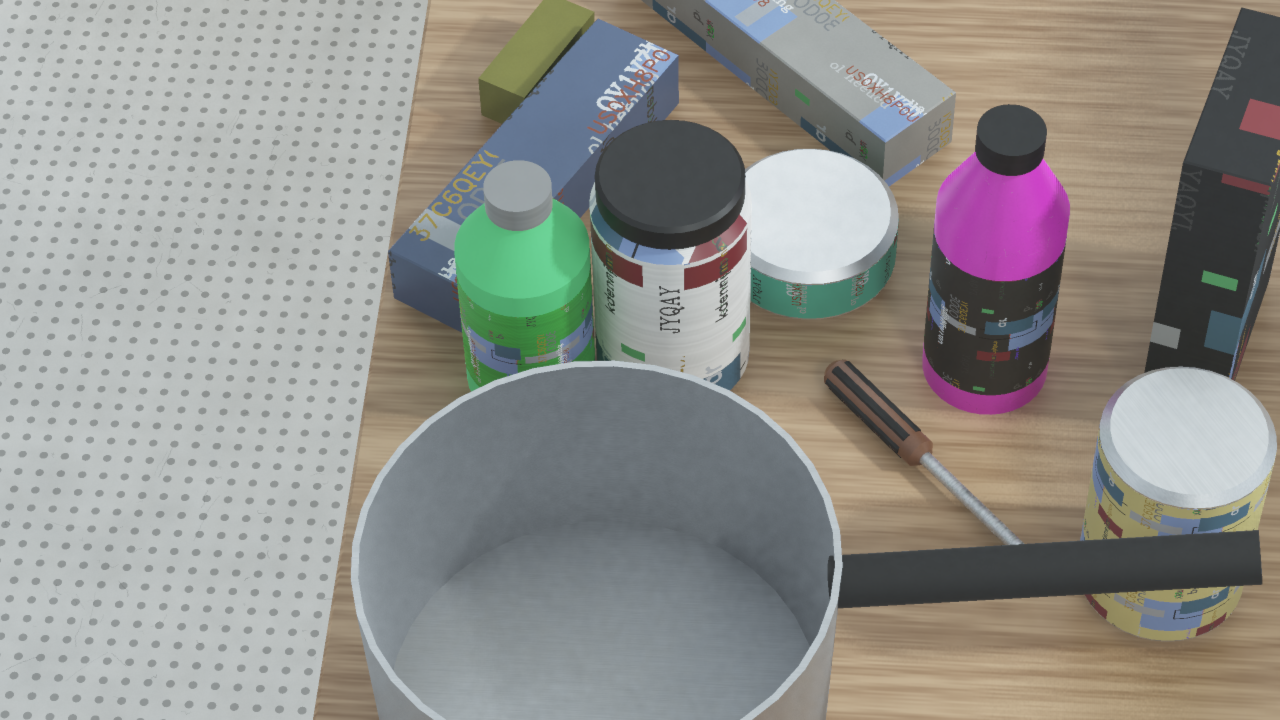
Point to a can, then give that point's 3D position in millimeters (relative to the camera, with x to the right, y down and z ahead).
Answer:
(1177, 484), at (223, 52, 1267)

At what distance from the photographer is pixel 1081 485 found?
4.599 ft

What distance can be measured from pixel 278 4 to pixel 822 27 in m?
1.144

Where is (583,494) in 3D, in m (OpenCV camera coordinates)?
(-0.025, 0.060, 1.373)

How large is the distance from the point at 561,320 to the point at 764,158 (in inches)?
6.49

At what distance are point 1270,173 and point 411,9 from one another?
139.9cm

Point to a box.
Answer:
(1225, 211)

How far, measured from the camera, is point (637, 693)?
1333 mm

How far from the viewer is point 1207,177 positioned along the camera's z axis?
129.1 centimetres

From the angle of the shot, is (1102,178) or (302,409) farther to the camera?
(302,409)

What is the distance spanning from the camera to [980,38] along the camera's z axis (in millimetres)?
1576

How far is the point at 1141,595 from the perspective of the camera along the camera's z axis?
52.02 inches

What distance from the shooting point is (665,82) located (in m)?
1.524

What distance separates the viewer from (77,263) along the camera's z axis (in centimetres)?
242.3

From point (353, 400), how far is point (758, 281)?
0.929 meters

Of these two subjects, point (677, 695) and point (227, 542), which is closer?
point (677, 695)

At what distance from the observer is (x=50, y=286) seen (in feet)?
7.903

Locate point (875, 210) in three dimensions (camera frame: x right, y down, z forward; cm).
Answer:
(11.2, -7.1, 145.9)
